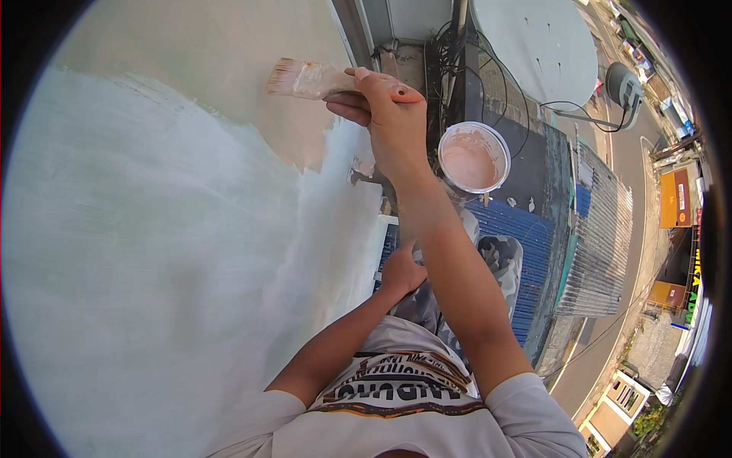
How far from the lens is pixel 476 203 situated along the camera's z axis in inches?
91.10

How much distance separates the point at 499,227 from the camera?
2.230 meters

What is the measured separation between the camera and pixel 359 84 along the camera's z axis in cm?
19.9

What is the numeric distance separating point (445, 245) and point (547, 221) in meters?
2.888

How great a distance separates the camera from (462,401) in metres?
0.218

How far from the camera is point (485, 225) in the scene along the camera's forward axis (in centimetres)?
220.7

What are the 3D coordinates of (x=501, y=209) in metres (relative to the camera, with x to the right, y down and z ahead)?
(1.518, -0.364, 2.183)

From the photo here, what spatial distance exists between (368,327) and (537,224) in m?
2.729

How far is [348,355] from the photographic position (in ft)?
1.313

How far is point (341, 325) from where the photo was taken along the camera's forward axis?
0.406 metres

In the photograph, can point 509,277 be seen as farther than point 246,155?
Yes

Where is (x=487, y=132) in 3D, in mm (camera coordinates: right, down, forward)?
(329, -285, 495)

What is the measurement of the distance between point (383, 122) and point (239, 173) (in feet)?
0.591

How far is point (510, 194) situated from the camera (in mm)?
2268

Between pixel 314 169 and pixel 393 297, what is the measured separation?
12.22 inches

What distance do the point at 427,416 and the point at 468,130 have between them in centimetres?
62.0

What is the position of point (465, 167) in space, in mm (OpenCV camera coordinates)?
(295, -213, 589)

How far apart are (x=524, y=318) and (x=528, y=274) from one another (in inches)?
21.65

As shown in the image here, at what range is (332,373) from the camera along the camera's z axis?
376 millimetres
